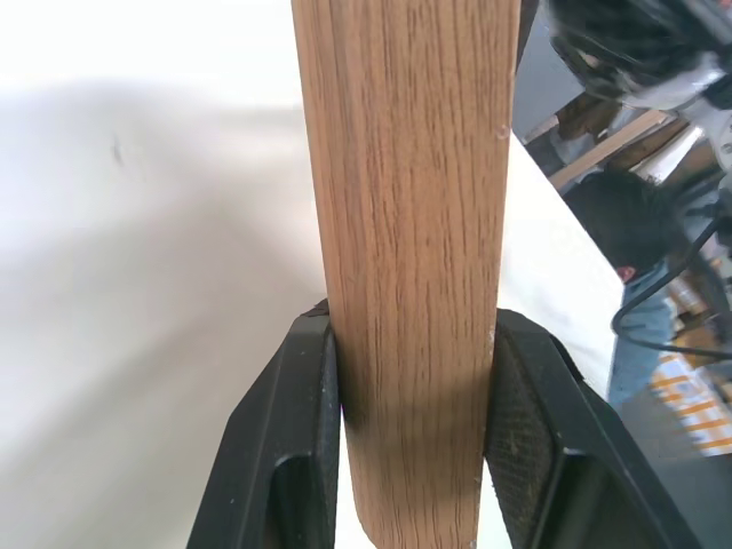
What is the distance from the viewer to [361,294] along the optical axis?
72 millimetres

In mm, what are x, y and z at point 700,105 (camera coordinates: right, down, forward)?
(162, -83, 217)

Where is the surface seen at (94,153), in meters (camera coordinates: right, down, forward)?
(-0.115, -0.052, 0.191)

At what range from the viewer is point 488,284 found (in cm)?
7.1

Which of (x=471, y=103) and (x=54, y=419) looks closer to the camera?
(x=471, y=103)

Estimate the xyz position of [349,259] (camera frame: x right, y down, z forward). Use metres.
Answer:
(-0.003, -0.003, 0.071)

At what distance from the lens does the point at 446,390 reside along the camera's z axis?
7.6 cm

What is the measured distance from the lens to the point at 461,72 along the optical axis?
0.201 feet

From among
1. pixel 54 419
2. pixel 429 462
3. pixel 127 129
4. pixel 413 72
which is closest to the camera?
pixel 413 72

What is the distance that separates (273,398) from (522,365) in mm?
38

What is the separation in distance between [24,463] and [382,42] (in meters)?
0.148

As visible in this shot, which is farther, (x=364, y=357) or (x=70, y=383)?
(x=70, y=383)

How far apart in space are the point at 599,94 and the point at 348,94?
17.0 centimetres

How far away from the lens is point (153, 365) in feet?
0.544

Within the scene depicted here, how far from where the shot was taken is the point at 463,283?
0.230ft

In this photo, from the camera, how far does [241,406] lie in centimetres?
6.5

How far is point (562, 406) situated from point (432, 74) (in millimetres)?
49

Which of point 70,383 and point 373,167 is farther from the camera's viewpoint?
point 70,383

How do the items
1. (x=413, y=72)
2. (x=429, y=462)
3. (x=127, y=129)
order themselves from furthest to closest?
1. (x=127, y=129)
2. (x=429, y=462)
3. (x=413, y=72)

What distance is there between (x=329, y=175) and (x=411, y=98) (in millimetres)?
16

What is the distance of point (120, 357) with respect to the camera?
0.524ft

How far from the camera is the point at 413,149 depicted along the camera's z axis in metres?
0.064

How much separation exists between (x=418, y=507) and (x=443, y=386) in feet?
0.095
